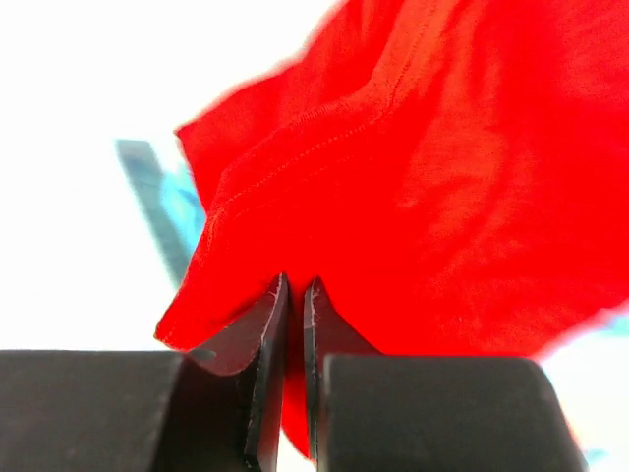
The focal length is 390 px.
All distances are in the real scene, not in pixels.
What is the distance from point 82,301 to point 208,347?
0.22 metres

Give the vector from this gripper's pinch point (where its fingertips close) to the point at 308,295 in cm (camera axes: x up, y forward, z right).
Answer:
(-0.1, -2.4, 0.4)

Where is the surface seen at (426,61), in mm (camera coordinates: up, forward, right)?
(80, 170, 49)

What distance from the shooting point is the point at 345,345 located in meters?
0.08

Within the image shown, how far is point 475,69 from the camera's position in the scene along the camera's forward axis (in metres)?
0.17

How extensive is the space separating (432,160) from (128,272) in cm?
20.1

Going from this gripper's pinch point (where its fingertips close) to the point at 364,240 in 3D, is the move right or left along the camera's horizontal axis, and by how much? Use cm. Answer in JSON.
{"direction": "right", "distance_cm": 2.7}

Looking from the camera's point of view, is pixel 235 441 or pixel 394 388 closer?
pixel 394 388

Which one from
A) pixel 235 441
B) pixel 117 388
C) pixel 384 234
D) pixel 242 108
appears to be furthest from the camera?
pixel 242 108

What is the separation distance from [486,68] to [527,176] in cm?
5.3

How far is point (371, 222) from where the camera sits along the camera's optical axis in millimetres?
165

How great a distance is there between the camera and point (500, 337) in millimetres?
175

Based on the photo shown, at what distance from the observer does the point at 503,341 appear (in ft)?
0.57

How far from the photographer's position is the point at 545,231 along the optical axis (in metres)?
0.17

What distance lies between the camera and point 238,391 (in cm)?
6.0

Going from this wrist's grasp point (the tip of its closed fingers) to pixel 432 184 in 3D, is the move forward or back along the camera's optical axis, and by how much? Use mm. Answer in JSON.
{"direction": "forward", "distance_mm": 22}

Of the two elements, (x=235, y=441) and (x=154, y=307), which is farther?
(x=154, y=307)

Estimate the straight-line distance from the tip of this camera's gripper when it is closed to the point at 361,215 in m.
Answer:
0.04

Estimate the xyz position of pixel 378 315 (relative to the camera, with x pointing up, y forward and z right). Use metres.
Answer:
(-0.031, 0.164, 0.027)

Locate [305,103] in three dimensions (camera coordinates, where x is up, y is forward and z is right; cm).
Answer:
(6.3, 17.7, -0.4)

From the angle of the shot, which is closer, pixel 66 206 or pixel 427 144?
pixel 427 144

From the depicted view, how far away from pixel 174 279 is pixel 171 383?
22.7 centimetres

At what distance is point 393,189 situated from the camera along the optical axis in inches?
6.63

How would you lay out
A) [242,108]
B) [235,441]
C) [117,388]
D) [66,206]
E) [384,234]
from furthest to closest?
[66,206] > [242,108] > [384,234] > [235,441] > [117,388]

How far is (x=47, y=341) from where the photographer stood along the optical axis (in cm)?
25.5

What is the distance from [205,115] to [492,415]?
196 mm

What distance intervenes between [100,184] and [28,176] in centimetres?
4.4
